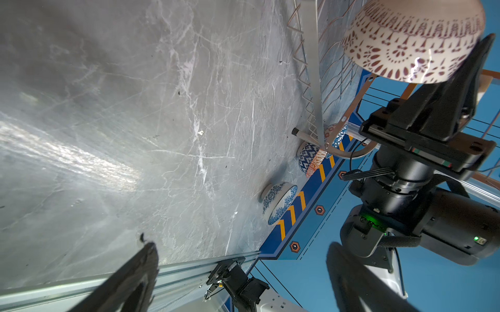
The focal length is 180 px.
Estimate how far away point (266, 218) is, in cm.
42.5
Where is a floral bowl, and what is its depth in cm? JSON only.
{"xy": [278, 195], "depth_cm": 41.3}
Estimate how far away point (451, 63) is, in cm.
14.2
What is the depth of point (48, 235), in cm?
14.8
